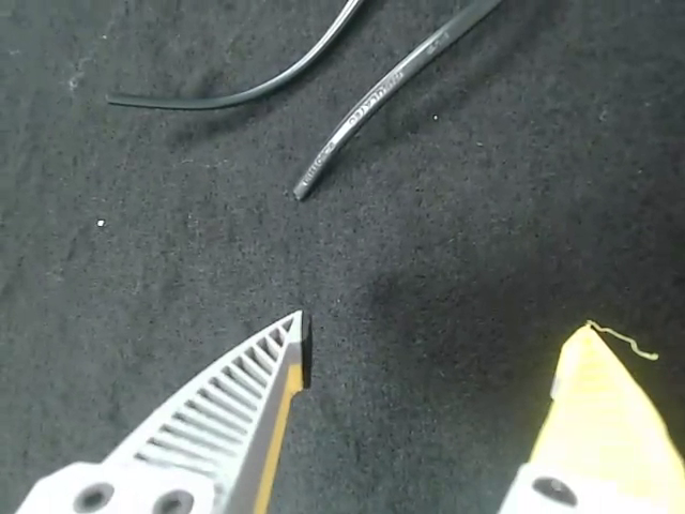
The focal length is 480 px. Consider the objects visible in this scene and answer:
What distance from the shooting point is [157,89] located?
0.668 ft

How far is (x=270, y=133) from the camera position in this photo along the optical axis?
18.2 centimetres

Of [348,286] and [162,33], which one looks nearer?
[348,286]

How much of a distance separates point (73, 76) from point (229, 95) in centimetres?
9.2

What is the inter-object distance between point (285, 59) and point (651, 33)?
4.65 inches

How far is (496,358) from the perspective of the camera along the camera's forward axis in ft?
0.476

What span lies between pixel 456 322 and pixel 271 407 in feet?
0.241

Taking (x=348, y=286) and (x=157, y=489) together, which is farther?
(x=348, y=286)

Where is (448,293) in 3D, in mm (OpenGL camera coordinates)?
(34, -11, -152)

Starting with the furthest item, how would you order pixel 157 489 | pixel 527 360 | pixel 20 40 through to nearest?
pixel 20 40 → pixel 527 360 → pixel 157 489

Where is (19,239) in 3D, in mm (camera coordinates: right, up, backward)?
(-152, 10, -229)

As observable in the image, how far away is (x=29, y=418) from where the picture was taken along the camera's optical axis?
217mm

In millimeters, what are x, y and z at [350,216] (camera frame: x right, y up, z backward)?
(3, 15, -167)

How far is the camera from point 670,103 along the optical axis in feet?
0.435

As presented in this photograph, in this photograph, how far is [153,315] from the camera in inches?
7.68

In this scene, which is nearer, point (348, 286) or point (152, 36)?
point (348, 286)

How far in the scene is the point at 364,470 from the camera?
0.158m

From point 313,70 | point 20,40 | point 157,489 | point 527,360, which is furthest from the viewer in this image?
point 20,40

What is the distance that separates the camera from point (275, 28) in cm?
18.4

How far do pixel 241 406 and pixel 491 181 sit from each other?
0.101 m

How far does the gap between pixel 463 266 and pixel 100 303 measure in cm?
15.3

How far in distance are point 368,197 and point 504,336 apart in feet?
0.205

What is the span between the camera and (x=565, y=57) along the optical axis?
144 mm
